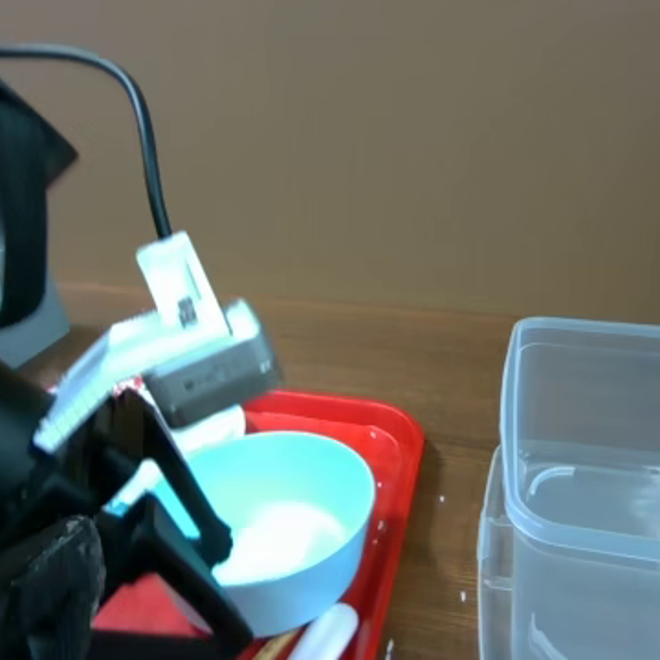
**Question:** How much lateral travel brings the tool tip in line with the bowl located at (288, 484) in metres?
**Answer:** 0.060 to the left

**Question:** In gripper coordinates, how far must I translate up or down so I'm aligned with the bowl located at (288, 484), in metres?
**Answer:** 0.162 down

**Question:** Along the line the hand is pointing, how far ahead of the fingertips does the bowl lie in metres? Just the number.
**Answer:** 0.213

